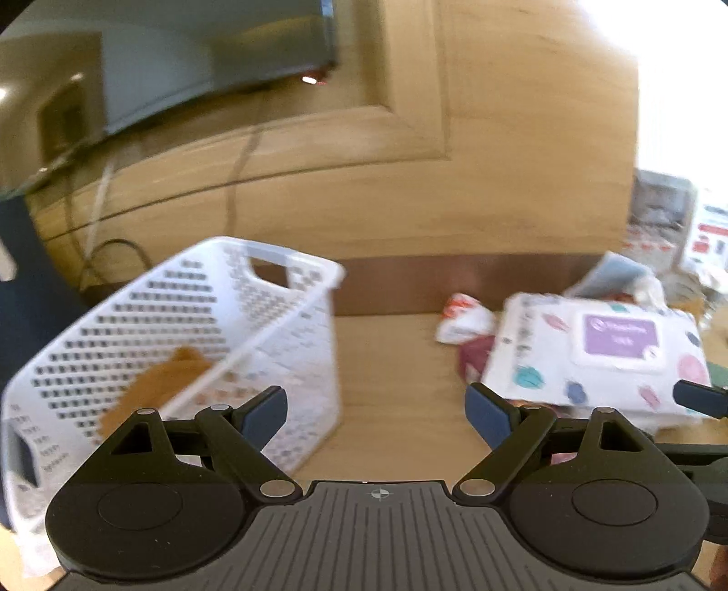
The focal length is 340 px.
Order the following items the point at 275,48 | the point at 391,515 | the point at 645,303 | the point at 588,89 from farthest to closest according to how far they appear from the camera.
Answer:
the point at 645,303
the point at 588,89
the point at 275,48
the point at 391,515

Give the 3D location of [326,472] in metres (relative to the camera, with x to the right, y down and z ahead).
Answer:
(-0.047, 0.150, 0.288)

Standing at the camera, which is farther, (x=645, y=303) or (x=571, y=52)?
(x=645, y=303)

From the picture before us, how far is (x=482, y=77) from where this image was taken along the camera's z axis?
0.280 meters

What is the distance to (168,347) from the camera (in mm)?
318

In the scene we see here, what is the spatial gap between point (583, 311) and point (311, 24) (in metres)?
0.387

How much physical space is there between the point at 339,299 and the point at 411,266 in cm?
10.9

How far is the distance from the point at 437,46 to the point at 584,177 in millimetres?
226

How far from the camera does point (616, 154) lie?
30.5 cm

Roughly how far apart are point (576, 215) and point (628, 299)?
0.126 meters

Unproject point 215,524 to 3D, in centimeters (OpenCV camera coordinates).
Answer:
(-2.9, 3.8, 4.6)

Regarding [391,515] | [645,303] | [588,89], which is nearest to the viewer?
[391,515]

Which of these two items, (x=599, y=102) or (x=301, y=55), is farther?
(x=599, y=102)

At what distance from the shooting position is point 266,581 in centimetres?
3.6

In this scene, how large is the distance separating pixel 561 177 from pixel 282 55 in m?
0.328

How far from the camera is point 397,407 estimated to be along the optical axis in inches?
13.56

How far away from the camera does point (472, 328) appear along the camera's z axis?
0.390 metres

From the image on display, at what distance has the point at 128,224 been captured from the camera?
0.397 meters

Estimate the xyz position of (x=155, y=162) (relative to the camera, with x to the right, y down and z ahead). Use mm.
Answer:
(-294, -196, 348)

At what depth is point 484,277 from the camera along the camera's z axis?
42.4 cm

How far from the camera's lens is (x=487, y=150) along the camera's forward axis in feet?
1.079

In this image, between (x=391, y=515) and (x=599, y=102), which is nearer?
(x=391, y=515)

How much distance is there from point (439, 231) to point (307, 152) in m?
0.178
